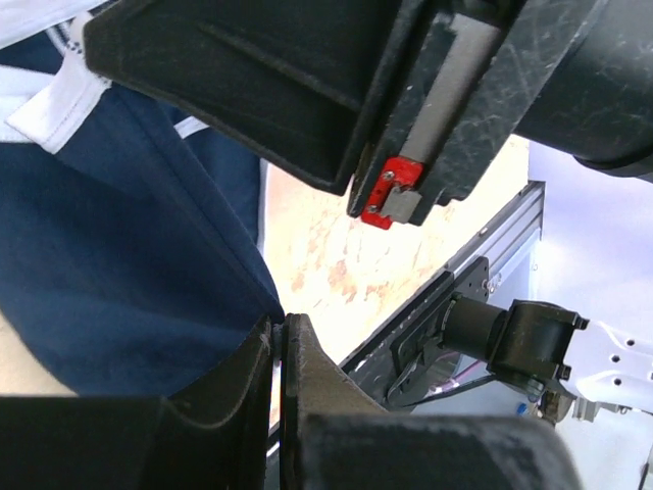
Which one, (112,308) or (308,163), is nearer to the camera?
(308,163)

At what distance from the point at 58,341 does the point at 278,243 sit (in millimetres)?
150

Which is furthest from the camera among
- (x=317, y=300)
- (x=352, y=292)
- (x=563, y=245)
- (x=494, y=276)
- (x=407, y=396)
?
(x=563, y=245)

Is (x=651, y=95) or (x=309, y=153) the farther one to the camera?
(x=309, y=153)

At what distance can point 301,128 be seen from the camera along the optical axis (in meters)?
0.110

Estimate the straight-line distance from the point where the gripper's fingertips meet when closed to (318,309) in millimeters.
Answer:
213

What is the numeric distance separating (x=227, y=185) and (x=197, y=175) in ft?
0.391

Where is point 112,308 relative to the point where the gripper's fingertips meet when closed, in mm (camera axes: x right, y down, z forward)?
(-86, 3, 51)

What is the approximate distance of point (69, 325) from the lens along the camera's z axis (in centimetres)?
19.7

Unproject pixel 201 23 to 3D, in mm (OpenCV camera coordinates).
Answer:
(-29, -51, 100)

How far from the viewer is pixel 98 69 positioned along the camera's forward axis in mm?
114

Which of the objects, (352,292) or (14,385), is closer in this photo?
(14,385)

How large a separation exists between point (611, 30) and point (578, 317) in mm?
391

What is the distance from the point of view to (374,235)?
0.393 meters

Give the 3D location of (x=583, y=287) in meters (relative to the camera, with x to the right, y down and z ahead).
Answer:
(0.403, 0.066, 0.698)

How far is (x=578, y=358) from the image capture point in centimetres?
39.0

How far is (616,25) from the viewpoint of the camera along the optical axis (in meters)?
0.079

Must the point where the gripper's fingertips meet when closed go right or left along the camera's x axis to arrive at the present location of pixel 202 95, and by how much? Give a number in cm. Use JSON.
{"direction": "left", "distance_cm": 1.9}

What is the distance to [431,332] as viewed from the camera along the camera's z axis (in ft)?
1.607

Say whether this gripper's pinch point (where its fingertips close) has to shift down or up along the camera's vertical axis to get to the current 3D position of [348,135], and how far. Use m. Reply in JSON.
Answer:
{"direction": "up", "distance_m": 0.052}

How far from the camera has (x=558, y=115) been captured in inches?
3.66

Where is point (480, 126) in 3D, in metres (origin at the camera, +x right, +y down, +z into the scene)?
(0.028, -0.022, 0.081)

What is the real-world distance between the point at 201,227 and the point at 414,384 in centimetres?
40.0

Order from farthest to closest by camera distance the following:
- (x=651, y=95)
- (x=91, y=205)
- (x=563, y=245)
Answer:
(x=563, y=245) → (x=91, y=205) → (x=651, y=95)

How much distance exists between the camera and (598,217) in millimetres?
636
